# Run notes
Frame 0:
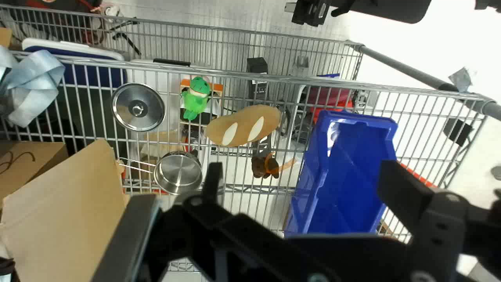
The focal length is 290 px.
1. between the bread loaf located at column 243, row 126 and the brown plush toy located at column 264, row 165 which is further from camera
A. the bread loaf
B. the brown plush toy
B
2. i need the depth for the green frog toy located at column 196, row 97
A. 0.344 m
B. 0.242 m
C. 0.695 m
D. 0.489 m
D
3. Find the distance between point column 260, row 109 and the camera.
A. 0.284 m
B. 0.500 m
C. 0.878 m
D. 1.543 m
B
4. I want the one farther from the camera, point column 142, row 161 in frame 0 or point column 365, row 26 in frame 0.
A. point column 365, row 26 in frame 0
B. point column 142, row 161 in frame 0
A
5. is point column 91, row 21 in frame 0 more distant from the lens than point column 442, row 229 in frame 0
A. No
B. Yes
B
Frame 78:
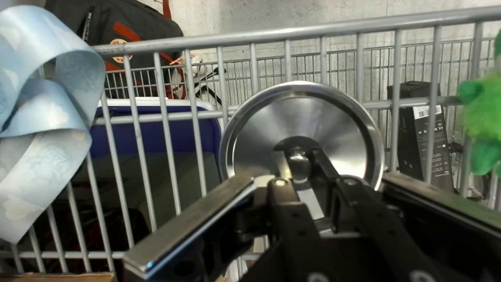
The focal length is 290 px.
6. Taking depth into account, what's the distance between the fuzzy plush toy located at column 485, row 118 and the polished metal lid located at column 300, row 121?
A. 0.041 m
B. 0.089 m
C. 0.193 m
B
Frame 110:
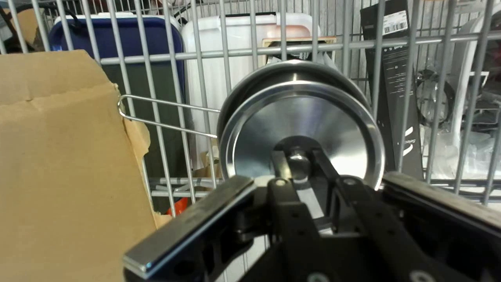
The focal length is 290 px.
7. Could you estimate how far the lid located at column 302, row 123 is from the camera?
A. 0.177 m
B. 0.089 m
A
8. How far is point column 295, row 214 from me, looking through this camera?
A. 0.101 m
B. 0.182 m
A
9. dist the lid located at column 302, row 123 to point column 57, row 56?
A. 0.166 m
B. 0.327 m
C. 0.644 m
A
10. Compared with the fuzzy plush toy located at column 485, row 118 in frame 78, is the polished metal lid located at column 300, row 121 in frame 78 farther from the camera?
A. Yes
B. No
A
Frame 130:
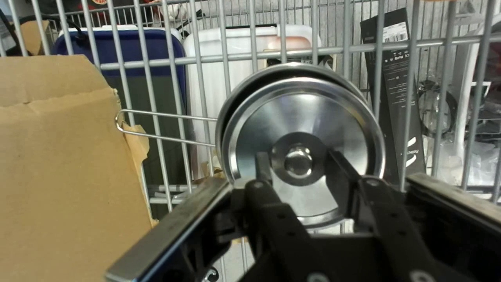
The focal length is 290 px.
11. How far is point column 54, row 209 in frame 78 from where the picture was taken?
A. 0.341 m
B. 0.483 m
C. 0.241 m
C
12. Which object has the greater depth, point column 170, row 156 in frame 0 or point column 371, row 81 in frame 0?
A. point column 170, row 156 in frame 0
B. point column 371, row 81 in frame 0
B
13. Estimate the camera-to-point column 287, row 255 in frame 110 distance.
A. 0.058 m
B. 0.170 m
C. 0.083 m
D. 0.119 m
C
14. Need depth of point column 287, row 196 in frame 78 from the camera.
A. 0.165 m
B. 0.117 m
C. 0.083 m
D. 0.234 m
B
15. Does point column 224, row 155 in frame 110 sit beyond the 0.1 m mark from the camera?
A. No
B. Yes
B
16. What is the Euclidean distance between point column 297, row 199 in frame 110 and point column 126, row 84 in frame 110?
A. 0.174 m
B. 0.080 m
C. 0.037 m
A
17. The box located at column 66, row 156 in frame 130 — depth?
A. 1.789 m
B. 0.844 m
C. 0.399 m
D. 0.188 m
D
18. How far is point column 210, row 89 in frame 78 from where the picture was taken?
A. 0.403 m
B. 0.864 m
B
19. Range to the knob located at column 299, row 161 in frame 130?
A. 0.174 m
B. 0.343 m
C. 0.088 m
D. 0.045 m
A
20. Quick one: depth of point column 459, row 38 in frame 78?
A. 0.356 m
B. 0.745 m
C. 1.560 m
B
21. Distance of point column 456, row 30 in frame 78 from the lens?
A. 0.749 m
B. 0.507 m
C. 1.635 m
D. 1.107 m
A
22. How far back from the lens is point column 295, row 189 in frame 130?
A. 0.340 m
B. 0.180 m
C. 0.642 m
B
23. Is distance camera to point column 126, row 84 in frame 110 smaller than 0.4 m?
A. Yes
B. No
A
